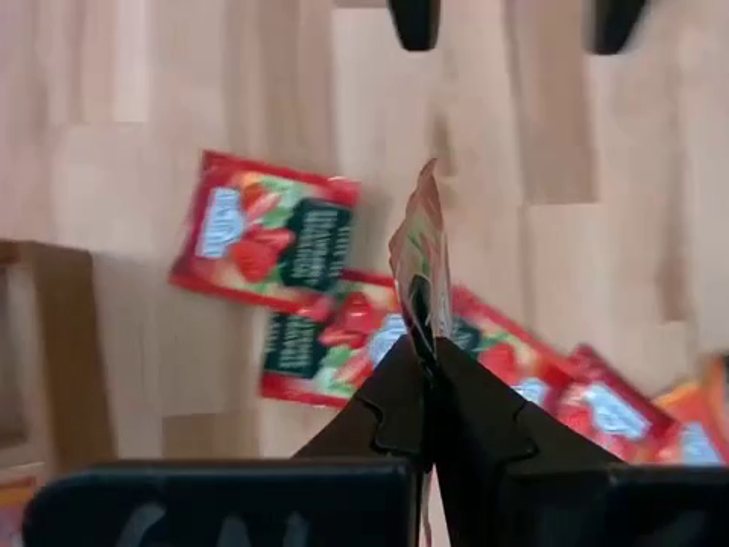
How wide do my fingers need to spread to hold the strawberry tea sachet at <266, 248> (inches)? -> About 2.9 inches.
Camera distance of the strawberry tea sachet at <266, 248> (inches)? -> 8.9 inches from the camera.
